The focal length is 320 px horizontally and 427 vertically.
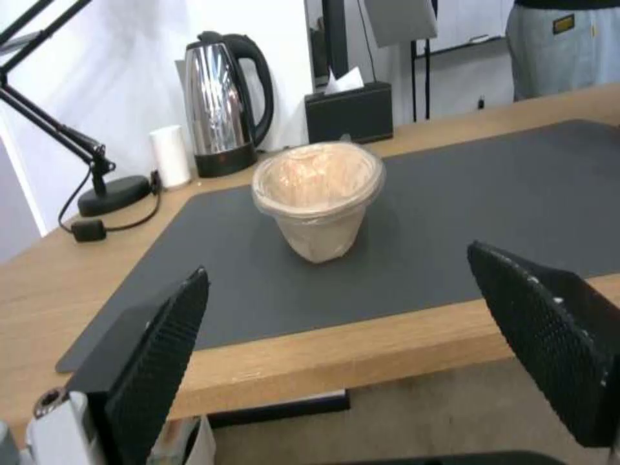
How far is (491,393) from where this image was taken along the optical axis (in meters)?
1.171

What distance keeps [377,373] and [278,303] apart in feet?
0.353

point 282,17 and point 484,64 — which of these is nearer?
point 282,17

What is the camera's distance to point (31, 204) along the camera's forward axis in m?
0.897

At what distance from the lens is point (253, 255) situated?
38.6 cm

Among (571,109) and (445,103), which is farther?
(445,103)

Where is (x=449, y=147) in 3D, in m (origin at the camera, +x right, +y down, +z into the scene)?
(0.270, -0.128, 0.602)

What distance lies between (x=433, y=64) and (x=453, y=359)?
9.193ft

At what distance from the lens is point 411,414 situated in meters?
1.149

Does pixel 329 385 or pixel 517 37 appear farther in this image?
pixel 517 37

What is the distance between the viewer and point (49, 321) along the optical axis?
1.150ft

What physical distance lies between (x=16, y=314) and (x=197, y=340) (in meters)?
0.273

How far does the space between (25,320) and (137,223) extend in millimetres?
214

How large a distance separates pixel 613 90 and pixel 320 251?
0.873 m

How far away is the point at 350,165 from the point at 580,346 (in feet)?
1.171

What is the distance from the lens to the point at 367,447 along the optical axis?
1075 mm

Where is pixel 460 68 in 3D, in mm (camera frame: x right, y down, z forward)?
(1269, -1058, 2616)

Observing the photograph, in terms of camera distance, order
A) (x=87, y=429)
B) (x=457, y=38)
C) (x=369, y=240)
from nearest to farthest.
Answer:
(x=87, y=429)
(x=369, y=240)
(x=457, y=38)

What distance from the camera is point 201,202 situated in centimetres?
59.2

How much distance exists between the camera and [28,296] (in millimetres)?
410

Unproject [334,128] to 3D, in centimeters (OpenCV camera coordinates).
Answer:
(5.8, -18.6, 72.1)

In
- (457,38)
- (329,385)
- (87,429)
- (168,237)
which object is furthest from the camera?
(457,38)

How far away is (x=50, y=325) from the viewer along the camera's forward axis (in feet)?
1.125
